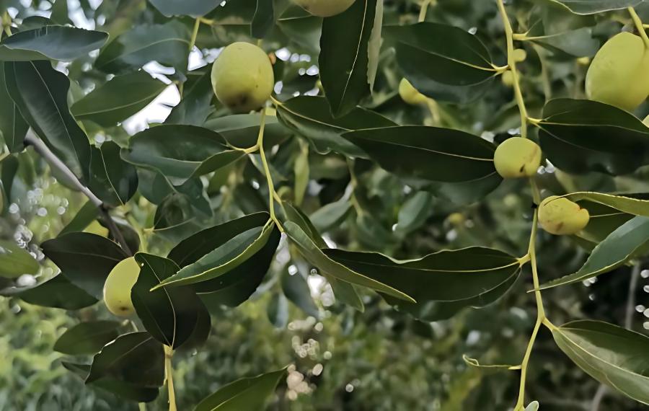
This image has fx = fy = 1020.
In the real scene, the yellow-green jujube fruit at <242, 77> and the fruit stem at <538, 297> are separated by 4.8 inches, point to point.
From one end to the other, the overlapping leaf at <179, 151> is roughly 1.7 inches.
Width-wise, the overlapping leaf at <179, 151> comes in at 0.8 inches.
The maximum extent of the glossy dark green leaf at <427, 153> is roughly 2.1 inches.
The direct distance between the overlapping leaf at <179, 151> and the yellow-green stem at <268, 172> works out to 1.8 inches.
